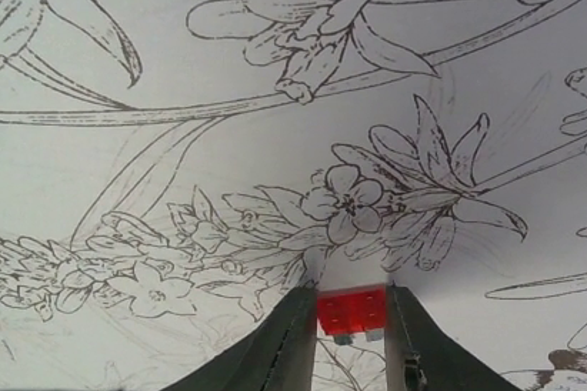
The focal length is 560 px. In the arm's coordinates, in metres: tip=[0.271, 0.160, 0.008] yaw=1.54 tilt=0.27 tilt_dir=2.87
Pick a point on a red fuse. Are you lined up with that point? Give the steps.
Red fuse: pixel (346, 313)
Spot straight below the gripper: (334, 298)
Offset right in the picture ≈ 0.003 m
Offset up in the picture ≈ -0.005 m
Picture right, in the arm's axes = (cos(yaw), sin(yaw)) = (cos(1.54), sin(1.54)) = (0.031, 1.000)
Picture up, in the arm's axes = (-sin(yaw), cos(yaw)) = (-1.000, 0.031)
Move = offset right * picture right + offset up * picture up = 0.003 * (0.031, 1.000) + (-0.005) * (-1.000, 0.031) = (0.005, 0.003) m
New position = tip + move = (0.271, 0.160) + (0.005, 0.003) = (0.276, 0.163) m
Length of the move = sqrt(0.005^2 + 0.003^2) = 0.006 m
Lined up (within 0.02 m)? 0.006 < 0.02, so yes
